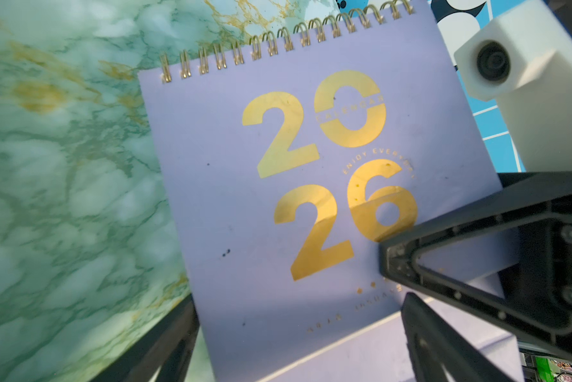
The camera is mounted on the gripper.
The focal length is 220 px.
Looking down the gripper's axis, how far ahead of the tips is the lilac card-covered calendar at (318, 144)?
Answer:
36 mm in the pointing direction.
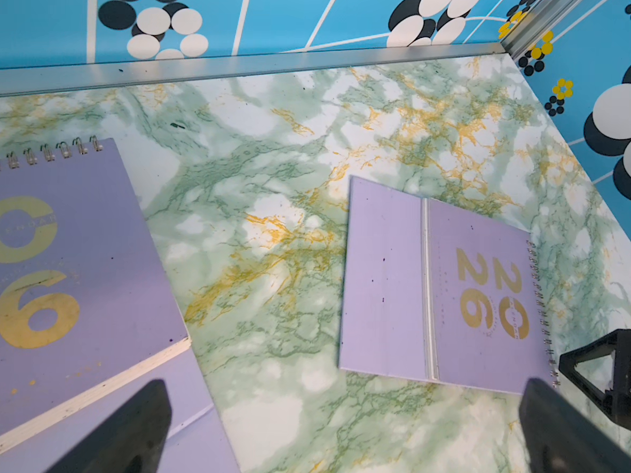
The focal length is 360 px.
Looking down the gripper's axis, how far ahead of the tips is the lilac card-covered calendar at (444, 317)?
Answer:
171 mm in the pointing direction.
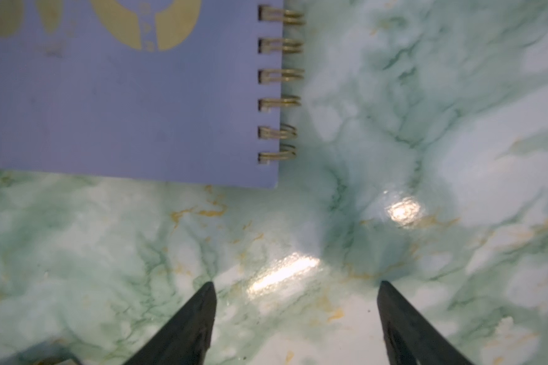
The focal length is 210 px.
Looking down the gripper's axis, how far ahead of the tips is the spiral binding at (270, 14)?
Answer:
25 mm in the pointing direction.
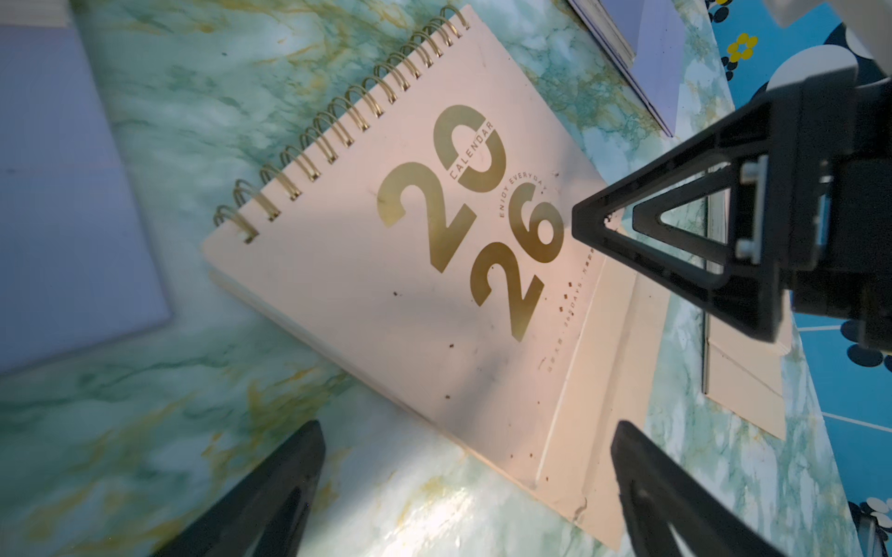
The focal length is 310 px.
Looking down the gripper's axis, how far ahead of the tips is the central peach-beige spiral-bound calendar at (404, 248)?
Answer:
47 mm in the pointing direction.
